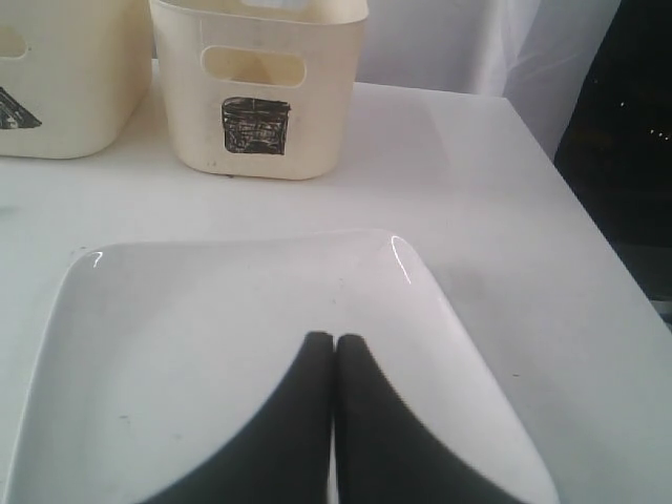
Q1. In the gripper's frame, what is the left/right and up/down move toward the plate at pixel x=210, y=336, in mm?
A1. Move the gripper 78 mm left and 109 mm down.

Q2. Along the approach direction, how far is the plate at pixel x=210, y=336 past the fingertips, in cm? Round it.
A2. 19 cm along the approach axis.

